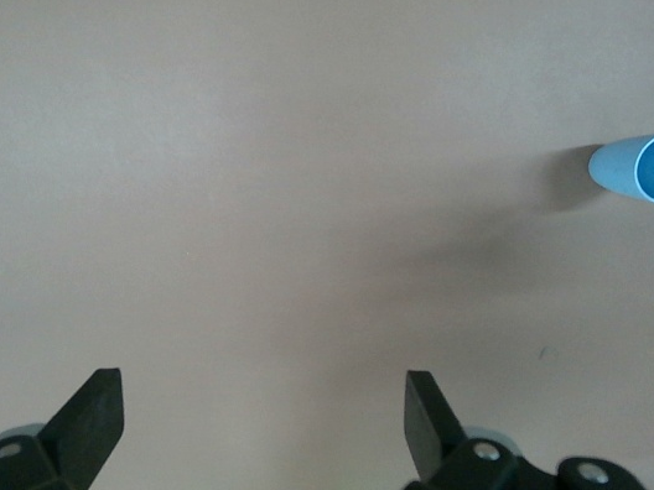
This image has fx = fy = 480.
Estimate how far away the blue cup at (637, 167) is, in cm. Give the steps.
Real size ≈ 6.7 cm
Edges: (637, 137), (637, 197)
Apparent size = 197 - 137 = 60 px
Depth = focal length × real size / apparent size = 480 × 6.7 / 60 = 53.6 cm
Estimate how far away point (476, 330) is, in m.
0.643
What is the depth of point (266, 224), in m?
0.625
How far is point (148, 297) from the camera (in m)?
0.639
